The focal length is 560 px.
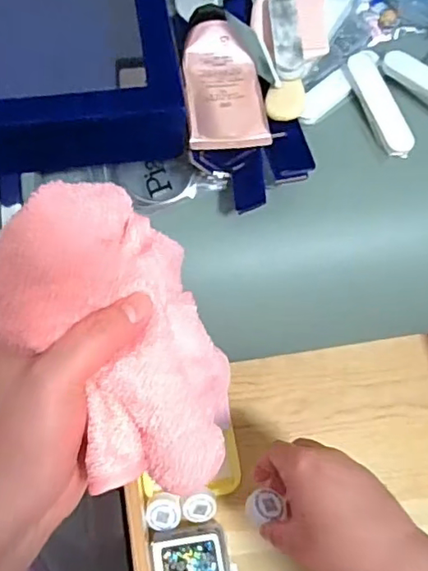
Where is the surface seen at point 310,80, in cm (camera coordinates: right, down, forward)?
(7.2, -15.4, 43.0)

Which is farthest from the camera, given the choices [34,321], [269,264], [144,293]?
[269,264]

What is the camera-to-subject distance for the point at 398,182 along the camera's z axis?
0.426m

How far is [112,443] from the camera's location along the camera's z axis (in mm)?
250

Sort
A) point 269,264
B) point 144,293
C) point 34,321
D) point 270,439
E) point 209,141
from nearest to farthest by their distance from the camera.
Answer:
1. point 34,321
2. point 144,293
3. point 209,141
4. point 269,264
5. point 270,439

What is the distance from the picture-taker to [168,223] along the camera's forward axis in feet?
1.269

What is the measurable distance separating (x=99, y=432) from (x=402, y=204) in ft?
0.962

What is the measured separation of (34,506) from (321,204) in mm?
282

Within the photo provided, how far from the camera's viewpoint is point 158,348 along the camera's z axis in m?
0.261

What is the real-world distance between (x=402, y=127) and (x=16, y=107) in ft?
0.882

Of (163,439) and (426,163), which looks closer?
(163,439)

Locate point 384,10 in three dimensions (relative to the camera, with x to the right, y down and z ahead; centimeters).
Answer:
(13.4, -21.9, 46.2)

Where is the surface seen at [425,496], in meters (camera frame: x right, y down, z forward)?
(0.187, 0.188, 0.515)

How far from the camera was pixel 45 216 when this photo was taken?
0.239 m

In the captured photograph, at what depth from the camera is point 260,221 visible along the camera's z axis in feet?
1.325

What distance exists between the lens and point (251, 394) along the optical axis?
1.724 ft

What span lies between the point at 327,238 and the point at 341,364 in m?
0.163

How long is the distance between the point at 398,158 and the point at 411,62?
0.251ft

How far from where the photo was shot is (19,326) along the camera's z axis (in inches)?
9.59

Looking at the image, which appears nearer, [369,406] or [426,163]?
[426,163]

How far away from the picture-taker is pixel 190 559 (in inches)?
17.68

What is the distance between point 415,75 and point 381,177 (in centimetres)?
8.2

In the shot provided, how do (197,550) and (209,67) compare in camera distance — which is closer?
(209,67)
